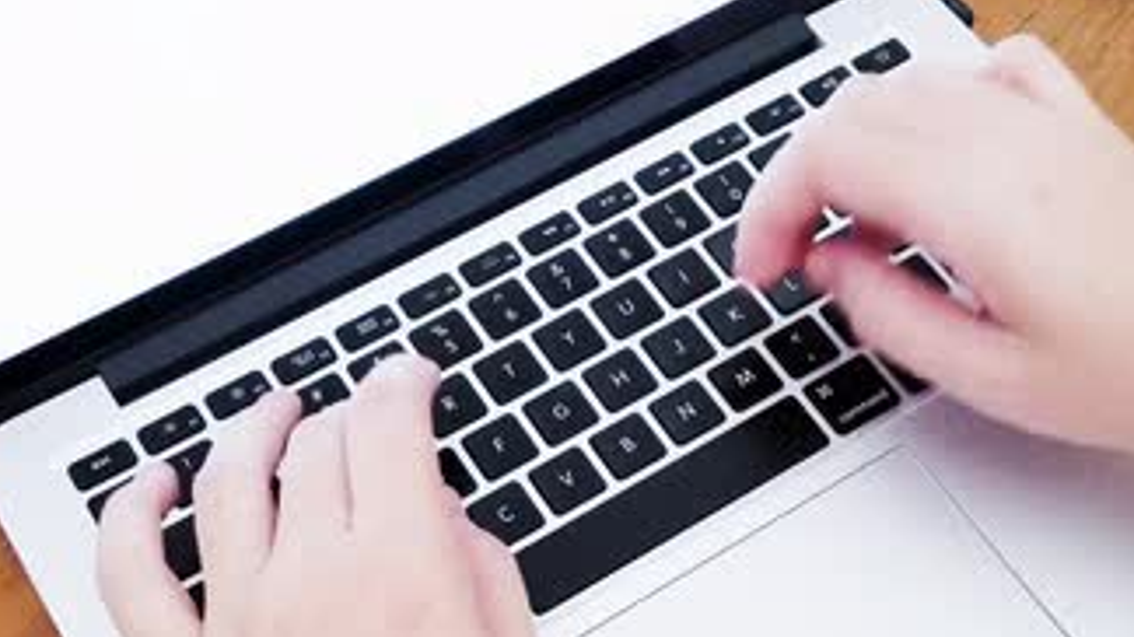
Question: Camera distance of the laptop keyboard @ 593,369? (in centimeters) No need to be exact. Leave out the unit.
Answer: 64

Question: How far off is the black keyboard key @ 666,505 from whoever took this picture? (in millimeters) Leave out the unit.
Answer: 628

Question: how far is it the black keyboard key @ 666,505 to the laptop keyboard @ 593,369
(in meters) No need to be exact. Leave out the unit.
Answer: 0.05

